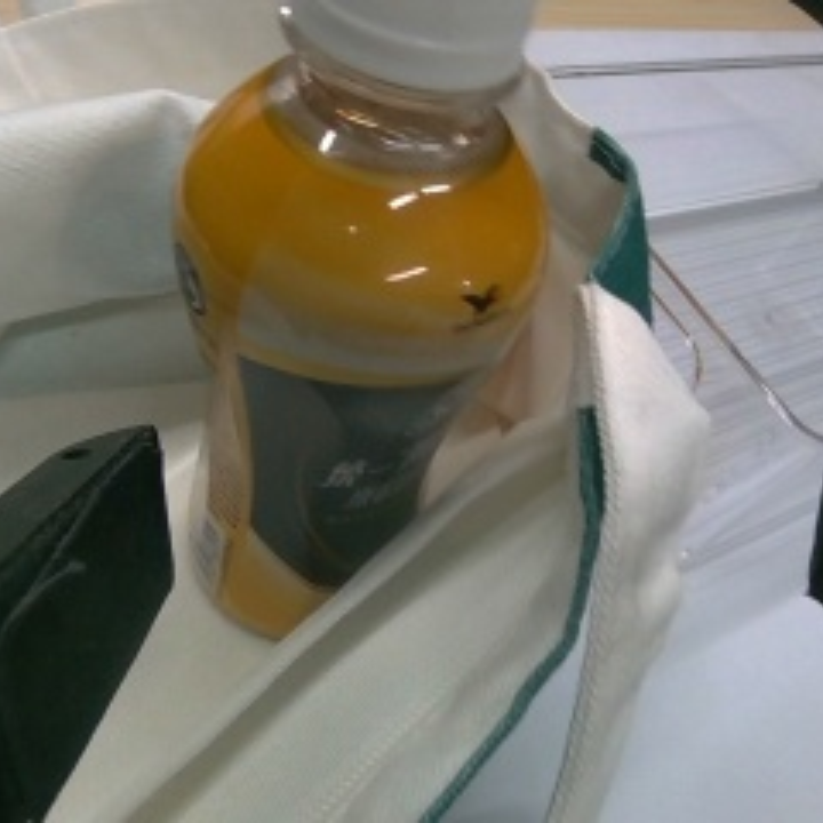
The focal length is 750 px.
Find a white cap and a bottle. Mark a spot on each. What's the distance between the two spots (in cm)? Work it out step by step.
White cap: at (426, 42), depth ~ 8.4 cm
Bottle: at (361, 200), depth ~ 9.7 cm
Gap across the image ~ 1.6 cm
Depth gap = 9.7 - 8.4 = 1.3 cm
Distance = sqrt(gap across the image**2 + depth gap**2) = sqrt(1.6**2 + 1.3**2) = 2.1 cm
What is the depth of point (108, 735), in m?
0.173
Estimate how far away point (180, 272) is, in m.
0.115
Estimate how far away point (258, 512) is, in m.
0.152
